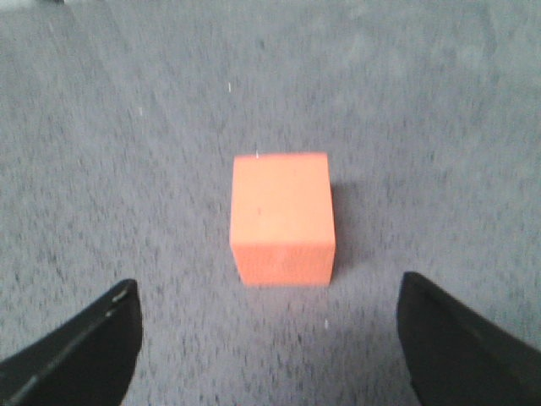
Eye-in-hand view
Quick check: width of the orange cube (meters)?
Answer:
0.059 m.
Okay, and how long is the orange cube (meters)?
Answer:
0.086 m.
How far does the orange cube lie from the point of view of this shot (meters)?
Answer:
0.234 m.
